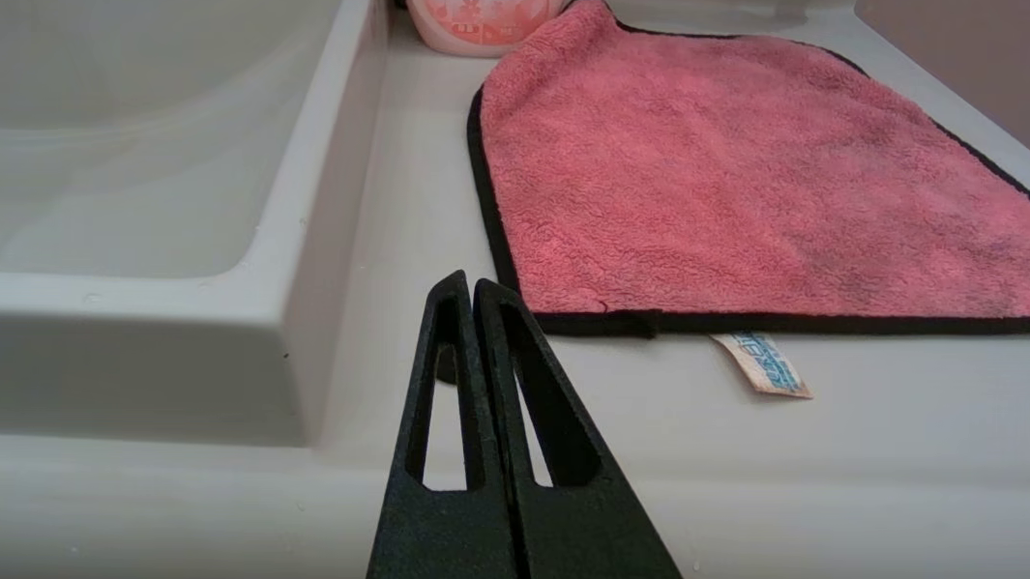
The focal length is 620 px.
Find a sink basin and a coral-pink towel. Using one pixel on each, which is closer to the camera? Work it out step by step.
Sink basin: pixel (139, 106), depth ≈ 41.6 cm
Coral-pink towel: pixel (723, 190), depth ≈ 30.1 cm
Compare the depths: 30.1 < 41.6
Answer: coral-pink towel
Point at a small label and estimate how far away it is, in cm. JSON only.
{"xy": [775, 379], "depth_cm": 21.7}
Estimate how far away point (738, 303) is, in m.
0.24
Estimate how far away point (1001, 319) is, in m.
0.24
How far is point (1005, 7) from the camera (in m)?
0.48
